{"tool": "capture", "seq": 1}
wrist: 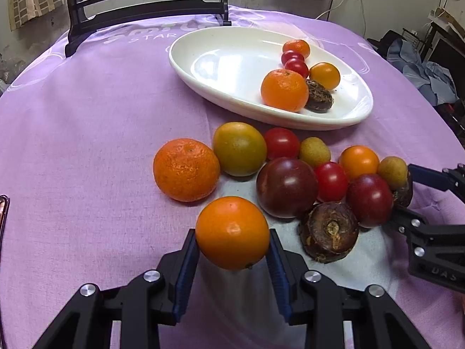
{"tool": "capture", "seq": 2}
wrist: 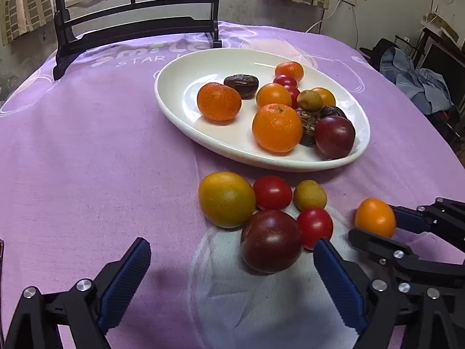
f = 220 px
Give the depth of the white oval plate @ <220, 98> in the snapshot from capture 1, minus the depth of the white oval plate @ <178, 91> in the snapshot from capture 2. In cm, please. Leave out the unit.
-7.5
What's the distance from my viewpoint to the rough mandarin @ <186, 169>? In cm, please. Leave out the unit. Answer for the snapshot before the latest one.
12.4
